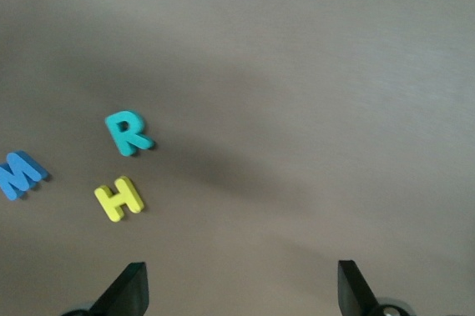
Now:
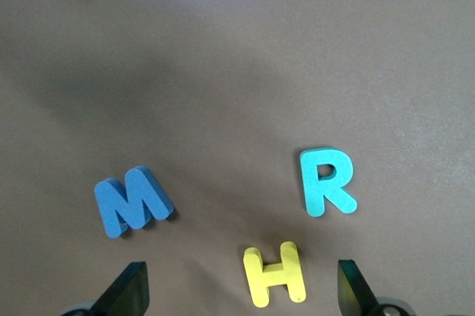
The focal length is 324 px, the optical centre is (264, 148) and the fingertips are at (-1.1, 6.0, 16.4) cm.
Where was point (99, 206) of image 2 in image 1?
out of view
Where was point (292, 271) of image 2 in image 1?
[126, 193]
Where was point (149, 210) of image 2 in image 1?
[29, 177]
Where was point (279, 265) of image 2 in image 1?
[118, 192]
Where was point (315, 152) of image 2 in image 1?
[112, 115]
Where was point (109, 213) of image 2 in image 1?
[5, 185]
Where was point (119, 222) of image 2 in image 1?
[13, 189]
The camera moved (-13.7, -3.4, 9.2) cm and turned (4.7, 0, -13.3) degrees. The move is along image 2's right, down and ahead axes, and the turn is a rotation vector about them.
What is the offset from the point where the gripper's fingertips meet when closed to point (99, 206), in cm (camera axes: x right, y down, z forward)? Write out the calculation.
Same point in image 1: out of view, so can't triangulate
Depth ≈ 17.4 cm
Right of the camera = (x − centre x) × depth / focal length = (99 − 264) × 17.4 / 324 = -8.9 cm
Down from the camera = (y − centre y) × depth / focal length = (206 − 148) × 17.4 / 324 = 3.1 cm
Offset = (right, down, depth) − fingertips = (-8.9, 3.1, 17.4) − (-1.1, 6.0, 16.4) = (-7.8, -2.9, 1.0) cm
Is that point where the fingertips would close? no
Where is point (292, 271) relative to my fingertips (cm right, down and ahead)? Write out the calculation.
Same point in image 1: (126, 193)
Lens distortion: small
Without the rotation = (126, 193) rotated by (-4.7, 0, 13.3) degrees = (115, 187)
Parallax in x = 115 − 292 = -177 px
Pixels from centre = 115 − 264 = -149 px
Depth = (focal length × move right − pixels from centre × move ahead) / parallax = (324 × (-13.7) − (-149) × 9.2) / (-177) = (-4438.8 − (-1370.8)) / (-177) = -3068 / (-177) = 17.3 cm
Right of the camera = (x − centre x) × depth / focal length = (292 − 264) × 17.3 / 324 = 1.5 cm
Down from the camera = (y − centre y) × depth / focal length = (271 − 148) × 17.3 / 324 = 6.6 cm
Offset = (right, down, depth) − fingertips = (1.5, 6.6, 17.3) − (-1.1, 6.0, 16.4) = (2.6, 0.6, 0.9) cm
Is that point where the fingertips would close? maybe
